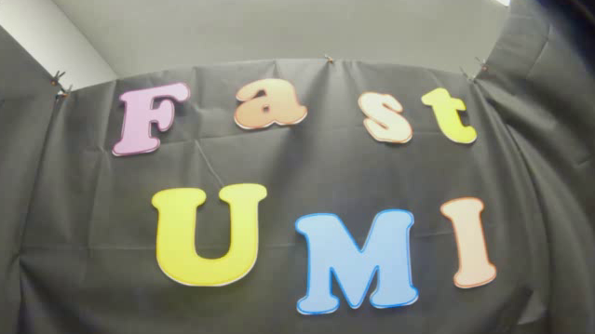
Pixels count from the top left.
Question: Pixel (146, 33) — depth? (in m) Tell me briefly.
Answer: 2.29 m, roughly.

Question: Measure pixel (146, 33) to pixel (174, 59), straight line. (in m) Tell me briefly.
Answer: Straight line: 0.42 m.

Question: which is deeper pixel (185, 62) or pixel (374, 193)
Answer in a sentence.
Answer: I'd go with pixel (185, 62).

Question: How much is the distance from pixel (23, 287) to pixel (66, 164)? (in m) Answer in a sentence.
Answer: My estimate is 0.58 m.

